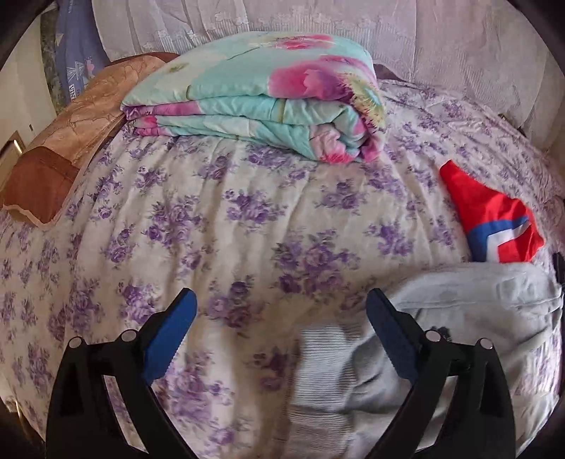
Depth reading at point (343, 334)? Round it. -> 13 cm
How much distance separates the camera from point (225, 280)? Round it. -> 19 cm
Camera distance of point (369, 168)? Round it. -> 27 cm
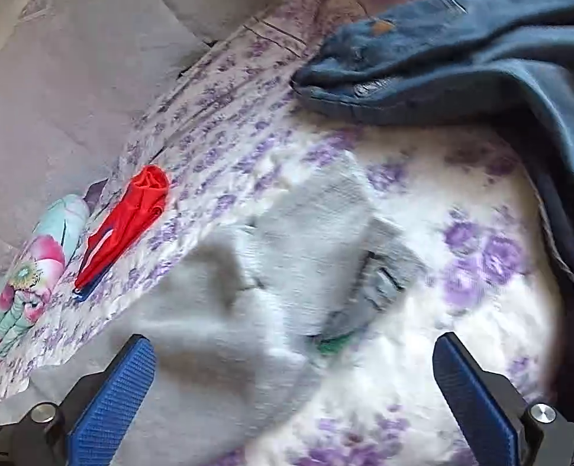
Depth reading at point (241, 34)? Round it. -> 78 cm
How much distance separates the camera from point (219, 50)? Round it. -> 81 cm
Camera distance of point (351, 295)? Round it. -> 16 cm
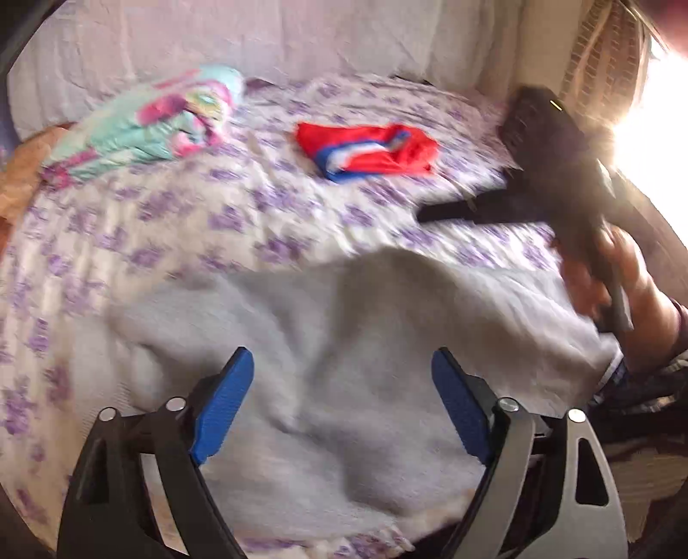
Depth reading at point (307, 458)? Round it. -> 13 cm
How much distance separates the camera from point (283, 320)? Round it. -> 17 cm
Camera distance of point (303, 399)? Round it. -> 15 cm
